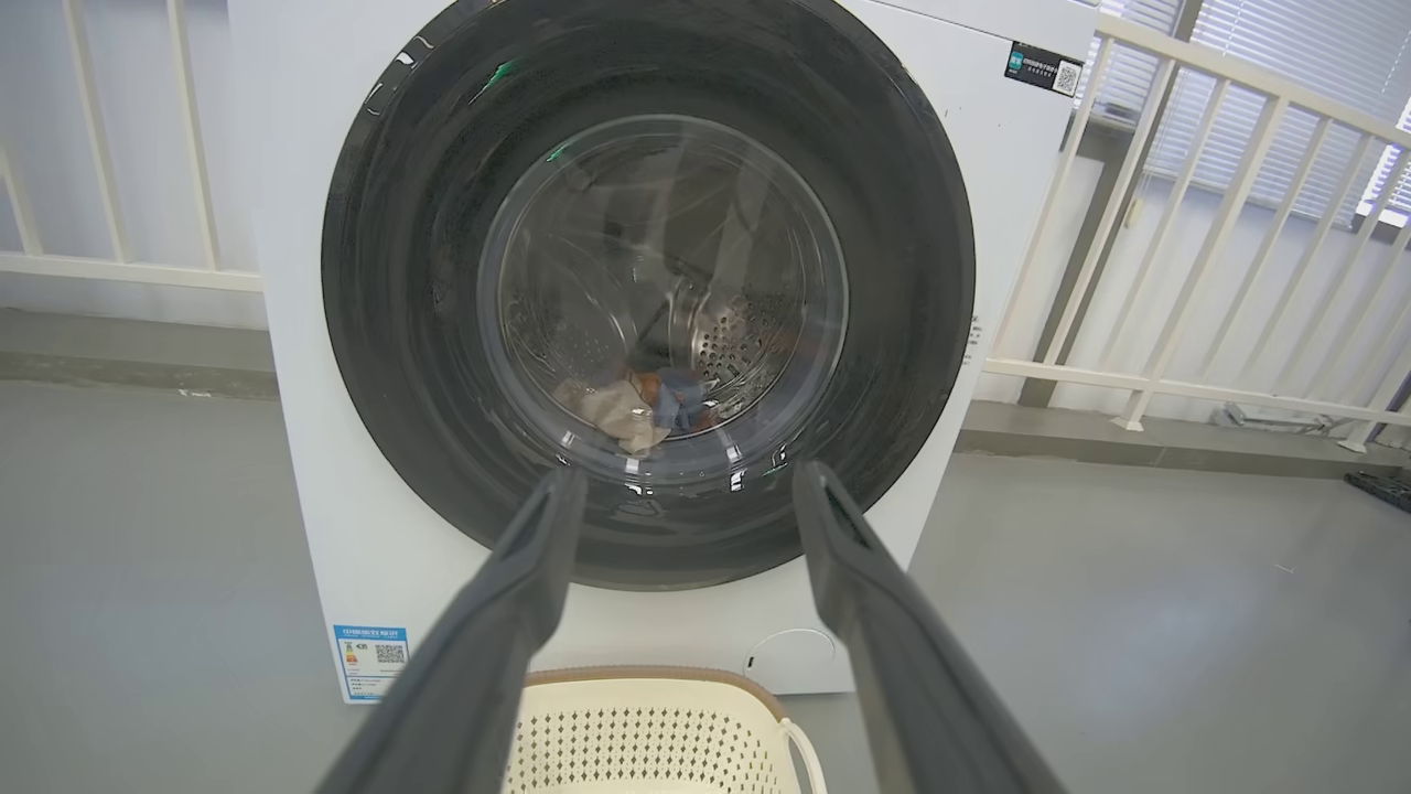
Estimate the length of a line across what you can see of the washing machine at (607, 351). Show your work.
True size ~ 55.8 cm
Opposite edges: (275, 351), (986, 351)
Size in pixels = 986 - 275 = 711 px
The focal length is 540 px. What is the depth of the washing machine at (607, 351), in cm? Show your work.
Distance from the camera = focal length * true size / size in pixels = 540 * 55.8 / 711 = 42.4 cm
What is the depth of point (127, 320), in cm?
101.5
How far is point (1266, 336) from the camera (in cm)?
120.8
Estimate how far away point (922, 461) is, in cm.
49.7
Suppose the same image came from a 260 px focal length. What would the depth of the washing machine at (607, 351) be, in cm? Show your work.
Distance from the camera = focal length * true size / size in pixels = 260 * 55.8 / 711 = 20.4 cm
